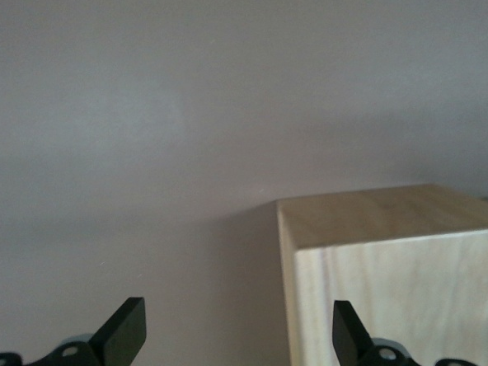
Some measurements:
the block forward distance from tips along the gripper's pointing direction (inches): 6.1
the block left-right relation to gripper: right
